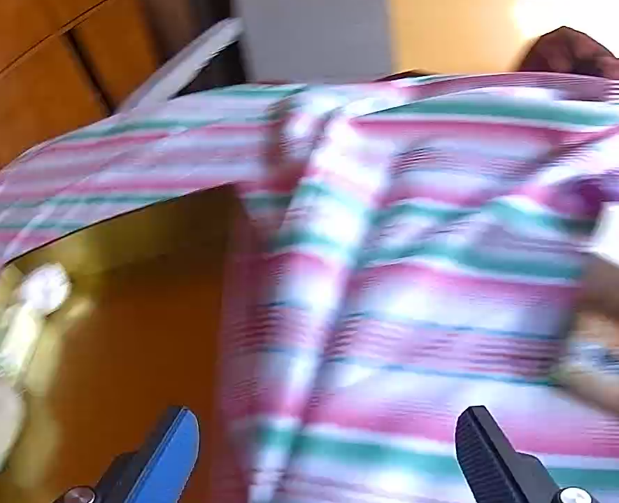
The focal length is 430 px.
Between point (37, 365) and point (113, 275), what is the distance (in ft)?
0.35

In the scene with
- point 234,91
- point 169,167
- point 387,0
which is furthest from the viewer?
point 387,0

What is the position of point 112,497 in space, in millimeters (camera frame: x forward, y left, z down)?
(71, 41, 49)

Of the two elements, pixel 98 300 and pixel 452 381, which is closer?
pixel 452 381

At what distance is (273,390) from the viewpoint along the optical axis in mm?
240

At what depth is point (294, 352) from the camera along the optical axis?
25.1 cm

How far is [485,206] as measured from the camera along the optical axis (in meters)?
0.28

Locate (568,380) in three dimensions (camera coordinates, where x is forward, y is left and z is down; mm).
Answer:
(191, -138, 66)

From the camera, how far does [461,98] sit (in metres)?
0.35

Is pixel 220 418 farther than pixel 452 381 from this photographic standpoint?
No

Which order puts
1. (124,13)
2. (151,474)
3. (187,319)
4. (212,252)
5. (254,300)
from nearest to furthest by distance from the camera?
(151,474), (254,300), (187,319), (212,252), (124,13)

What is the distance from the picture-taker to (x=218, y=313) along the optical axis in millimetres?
295

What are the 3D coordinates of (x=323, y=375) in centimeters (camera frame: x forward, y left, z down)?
(23.9, -0.8, 7.1)

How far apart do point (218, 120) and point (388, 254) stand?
0.31 meters

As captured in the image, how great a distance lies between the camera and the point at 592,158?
29.2 centimetres

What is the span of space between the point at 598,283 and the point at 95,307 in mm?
376

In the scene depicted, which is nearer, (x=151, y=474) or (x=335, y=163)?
(x=151, y=474)

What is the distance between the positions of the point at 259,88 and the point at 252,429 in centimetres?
40.7

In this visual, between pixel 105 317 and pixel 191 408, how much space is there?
0.13 meters

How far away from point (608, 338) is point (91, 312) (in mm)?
381

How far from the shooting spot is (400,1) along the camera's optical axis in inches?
30.23

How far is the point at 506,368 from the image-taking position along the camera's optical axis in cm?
21.4

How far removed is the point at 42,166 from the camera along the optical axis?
623 mm
